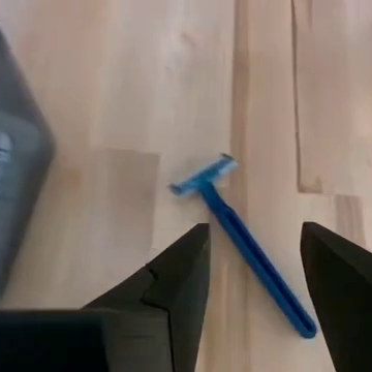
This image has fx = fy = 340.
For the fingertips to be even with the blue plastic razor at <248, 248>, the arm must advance 75 mm.
